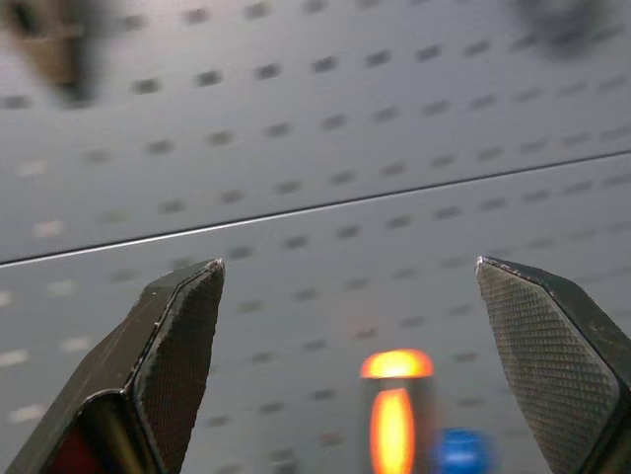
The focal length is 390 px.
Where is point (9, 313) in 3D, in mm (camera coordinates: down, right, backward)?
(36, -145, -182)

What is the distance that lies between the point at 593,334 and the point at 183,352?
73mm

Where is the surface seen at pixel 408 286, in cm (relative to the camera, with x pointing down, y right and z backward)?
(2.7, 5.2, -21.6)

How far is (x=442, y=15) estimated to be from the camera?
204 millimetres

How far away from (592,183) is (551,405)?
0.210m

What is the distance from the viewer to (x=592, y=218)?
0.233 meters

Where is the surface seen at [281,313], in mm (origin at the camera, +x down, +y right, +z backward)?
(39, -18, -205)

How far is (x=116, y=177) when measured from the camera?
0.185 meters

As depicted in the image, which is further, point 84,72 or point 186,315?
point 84,72

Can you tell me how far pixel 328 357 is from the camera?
210 mm

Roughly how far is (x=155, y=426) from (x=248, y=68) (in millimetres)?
171

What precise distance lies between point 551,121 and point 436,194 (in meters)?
0.083

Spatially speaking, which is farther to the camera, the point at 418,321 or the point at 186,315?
the point at 418,321

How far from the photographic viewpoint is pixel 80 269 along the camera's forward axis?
186mm

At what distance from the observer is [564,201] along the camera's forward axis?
22.8 centimetres

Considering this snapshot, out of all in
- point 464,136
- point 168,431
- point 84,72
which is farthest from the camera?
point 464,136

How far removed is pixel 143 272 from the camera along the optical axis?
191 mm

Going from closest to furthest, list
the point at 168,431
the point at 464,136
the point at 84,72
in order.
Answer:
1. the point at 168,431
2. the point at 84,72
3. the point at 464,136

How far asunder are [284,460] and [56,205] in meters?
0.172

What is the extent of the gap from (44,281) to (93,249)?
0.027m

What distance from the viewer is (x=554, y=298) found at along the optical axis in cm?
7.3

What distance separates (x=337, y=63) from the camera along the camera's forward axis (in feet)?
0.648

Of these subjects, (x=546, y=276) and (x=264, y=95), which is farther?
(x=264, y=95)
